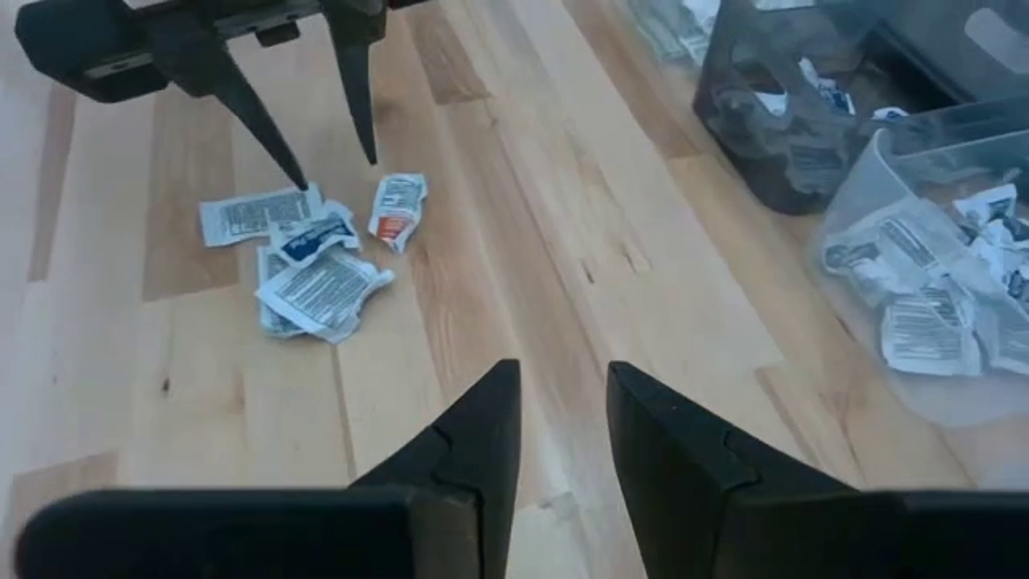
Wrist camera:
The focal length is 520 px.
How far should the jaws open to grab the white printed packet located at (402, 192)?
A: 0.060 metres
B: 0.028 metres
C: 0.280 metres
D: 0.129 metres
-> B
